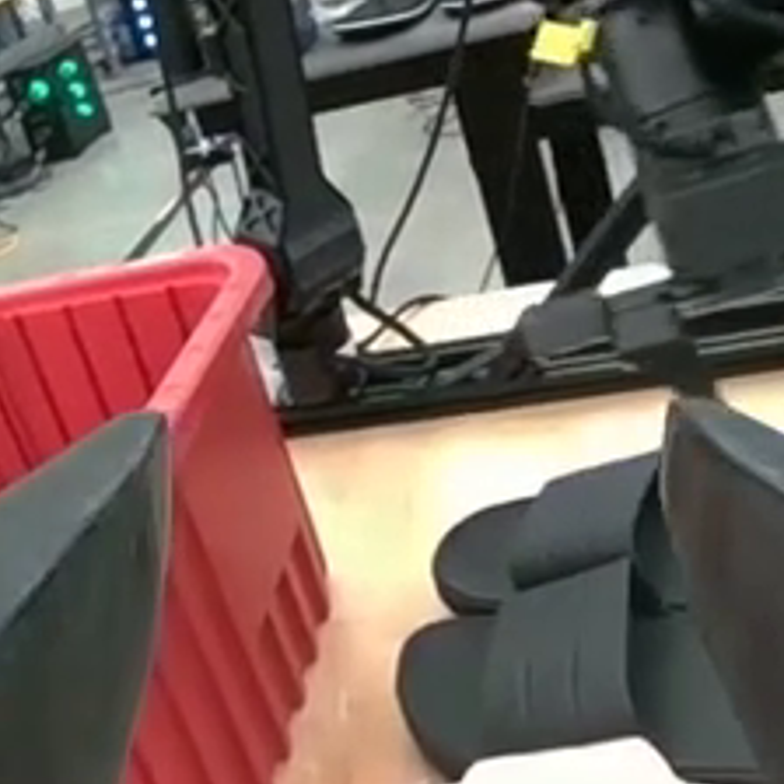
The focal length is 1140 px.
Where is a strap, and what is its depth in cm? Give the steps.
Location: (554, 670)
Edges: (485, 661), (625, 657)
Apparent size = sqrt((625 - 485)^2 + (661 - 657)^2) = 140 px
Physical size: about 6.0 cm
Depth = focal length * physical size / apparent size = 1140 * 6.0 / 140 = 48.9 cm
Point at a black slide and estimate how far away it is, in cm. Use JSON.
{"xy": [540, 540], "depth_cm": 54.3}
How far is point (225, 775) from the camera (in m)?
0.466
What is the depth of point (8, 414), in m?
0.669
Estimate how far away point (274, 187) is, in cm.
73.4
